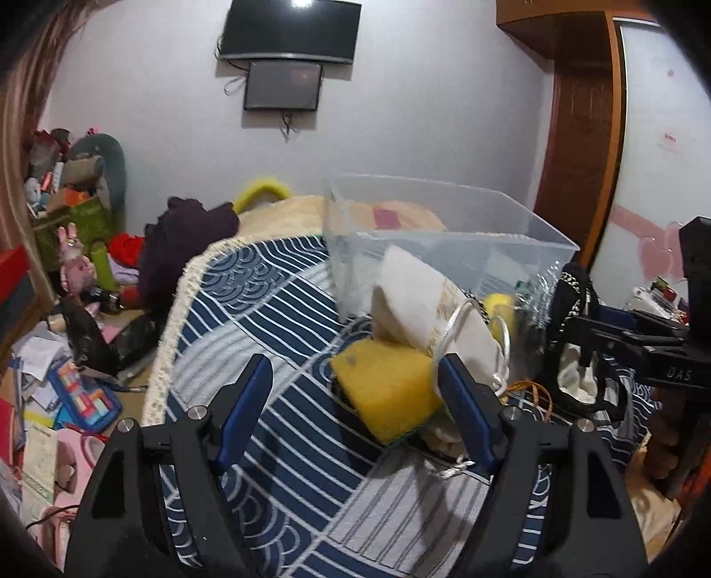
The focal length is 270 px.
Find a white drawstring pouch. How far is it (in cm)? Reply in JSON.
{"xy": [426, 306], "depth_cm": 13.1}
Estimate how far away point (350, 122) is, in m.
1.38
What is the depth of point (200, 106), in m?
1.06
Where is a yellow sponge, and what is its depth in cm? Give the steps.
Pixel: (386, 387)
Opposite edges: (353, 407), (429, 355)
Apparent size = √((429 − 353)² + (407 − 355)²) = 92 px
Physical size ≈ 4.1 cm
Distance from the camera = focal length × physical size / apparent size = 270 × 4.1 / 92 = 12.0 cm
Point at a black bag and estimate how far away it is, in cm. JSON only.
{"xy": [559, 320], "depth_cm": 15.1}
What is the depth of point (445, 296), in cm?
13.4
